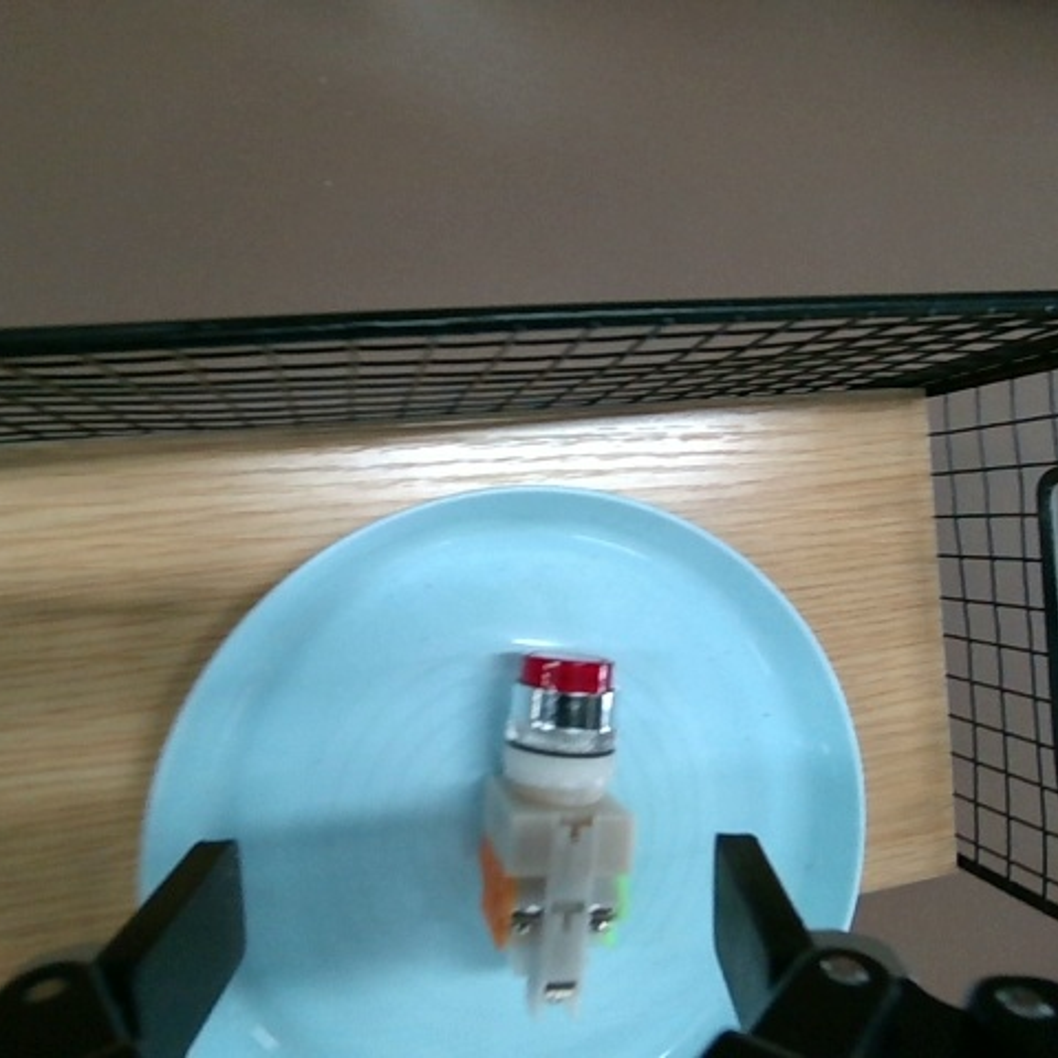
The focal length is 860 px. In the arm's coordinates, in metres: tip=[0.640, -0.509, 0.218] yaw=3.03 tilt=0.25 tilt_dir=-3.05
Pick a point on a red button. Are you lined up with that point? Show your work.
Red button: at (558, 821)
Where the gripper would land: (438, 762)
Error right in the image: about 0.025 m
Error up in the image: about -0.007 m
Image right, in the arm's axes = (cos(yaw), sin(yaw)) = (cos(3.03), sin(3.03)) = (-0.994, 0.111)
Image up, in the arm's axes = (-sin(yaw), cos(yaw)) = (-0.111, -0.994)
Move = error right * image right + error up * image up = 0.025 * (-0.994, 0.111) + (-0.007) * (-0.111, -0.994) = (-0.024, 0.010) m
New position = tip + move = (0.640, -0.509) + (-0.024, 0.010) = (0.616, -0.499) m
Distance to move = sqrt((-0.024)^2 + 0.010^2) = 0.026 m
Lined up (within 0.02 m)? 0.026 >= 0.02, so no
